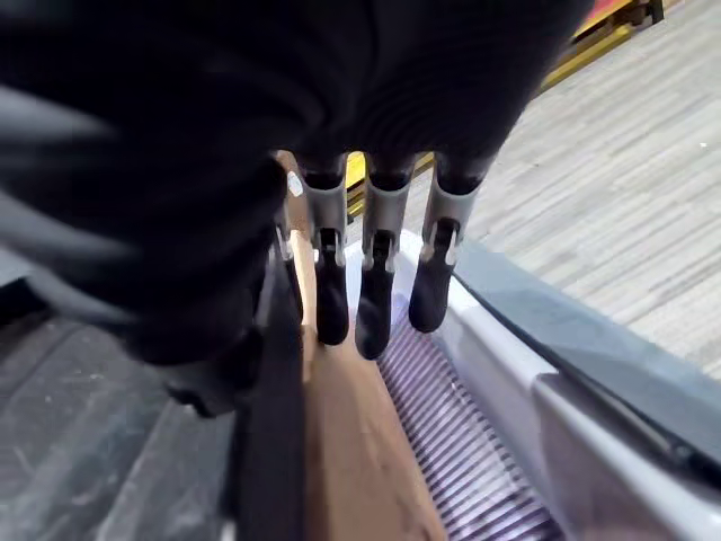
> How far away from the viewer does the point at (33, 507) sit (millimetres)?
106 millimeters
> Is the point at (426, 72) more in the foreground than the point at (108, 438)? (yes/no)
yes
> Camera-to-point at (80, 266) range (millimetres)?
83 millimeters
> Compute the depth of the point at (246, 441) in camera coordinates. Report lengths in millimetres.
87 millimeters
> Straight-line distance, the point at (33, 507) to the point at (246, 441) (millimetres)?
79 millimeters
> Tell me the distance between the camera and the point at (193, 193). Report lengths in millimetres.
80 millimeters
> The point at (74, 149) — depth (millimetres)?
70 millimeters
